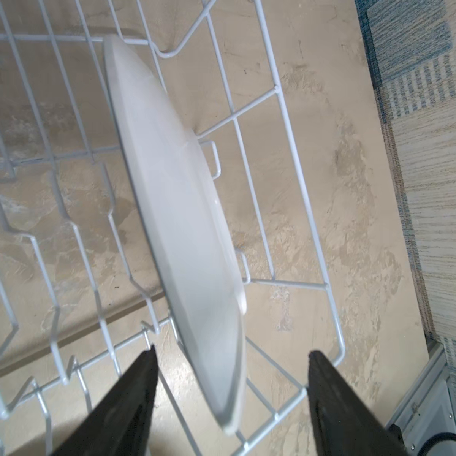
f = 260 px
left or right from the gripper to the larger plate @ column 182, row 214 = left
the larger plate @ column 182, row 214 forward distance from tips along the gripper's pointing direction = 0.010 m
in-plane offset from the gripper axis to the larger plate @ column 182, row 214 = left by 0.015 m; up by 0.054 m
